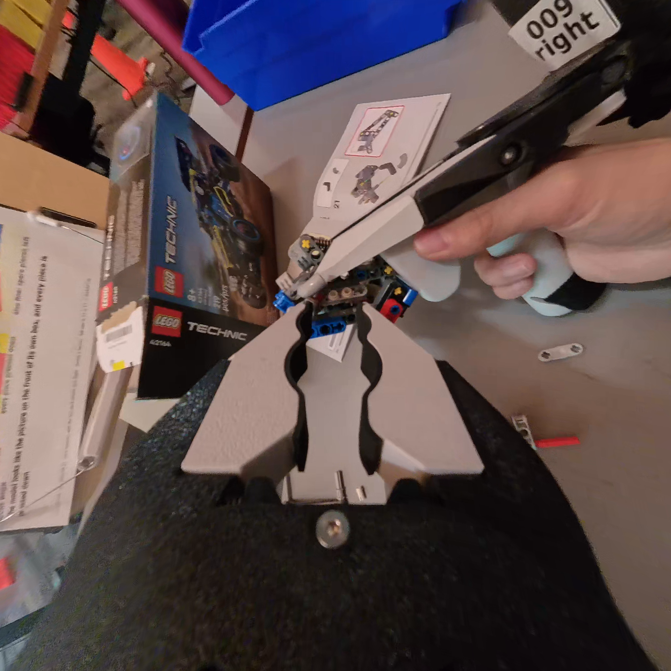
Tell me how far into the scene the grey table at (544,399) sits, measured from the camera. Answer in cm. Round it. 19 cm.
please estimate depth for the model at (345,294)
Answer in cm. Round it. 16 cm.
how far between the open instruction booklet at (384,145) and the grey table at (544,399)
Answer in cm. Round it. 27 cm.
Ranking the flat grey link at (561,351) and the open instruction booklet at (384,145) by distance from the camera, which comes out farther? The open instruction booklet.
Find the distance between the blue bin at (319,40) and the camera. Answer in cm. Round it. 29 cm.
